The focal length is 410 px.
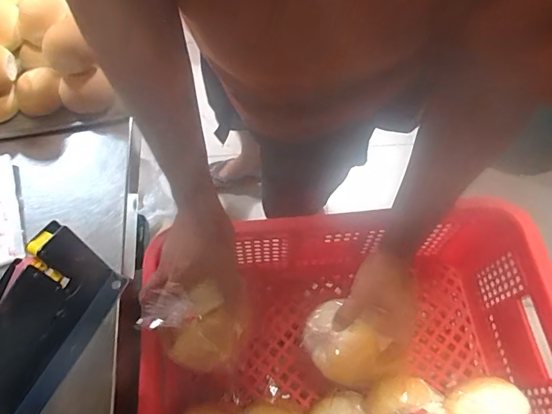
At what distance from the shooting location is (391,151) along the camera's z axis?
872mm

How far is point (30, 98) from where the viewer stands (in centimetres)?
64.2

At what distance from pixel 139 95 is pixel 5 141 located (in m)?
0.388

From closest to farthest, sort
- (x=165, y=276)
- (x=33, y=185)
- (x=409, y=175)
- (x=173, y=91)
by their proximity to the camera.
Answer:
(x=173, y=91), (x=165, y=276), (x=409, y=175), (x=33, y=185)

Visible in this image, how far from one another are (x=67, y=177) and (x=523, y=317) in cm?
67.7

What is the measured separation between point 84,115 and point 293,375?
0.539 meters

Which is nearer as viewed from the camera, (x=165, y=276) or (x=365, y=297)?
(x=165, y=276)

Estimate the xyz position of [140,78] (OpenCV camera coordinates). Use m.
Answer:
(-0.126, -0.118, 0.380)

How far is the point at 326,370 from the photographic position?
561 mm

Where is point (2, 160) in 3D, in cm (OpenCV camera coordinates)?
(-42.3, -7.3, 61.1)

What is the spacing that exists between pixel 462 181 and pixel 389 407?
28.8 cm

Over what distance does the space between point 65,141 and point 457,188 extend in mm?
559

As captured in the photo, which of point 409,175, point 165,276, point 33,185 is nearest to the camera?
point 165,276

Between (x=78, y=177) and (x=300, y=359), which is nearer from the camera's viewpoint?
(x=78, y=177)

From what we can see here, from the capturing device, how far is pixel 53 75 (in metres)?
0.639

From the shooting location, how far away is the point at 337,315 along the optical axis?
55.0 centimetres

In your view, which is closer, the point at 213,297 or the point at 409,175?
the point at 213,297

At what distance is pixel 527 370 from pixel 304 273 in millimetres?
341

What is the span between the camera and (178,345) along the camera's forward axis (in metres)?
0.440

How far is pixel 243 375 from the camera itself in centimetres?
65.9

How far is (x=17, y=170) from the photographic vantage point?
1.987 feet

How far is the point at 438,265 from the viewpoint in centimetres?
76.1

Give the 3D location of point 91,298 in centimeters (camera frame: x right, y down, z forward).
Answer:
(-23.7, 11.8, 50.7)
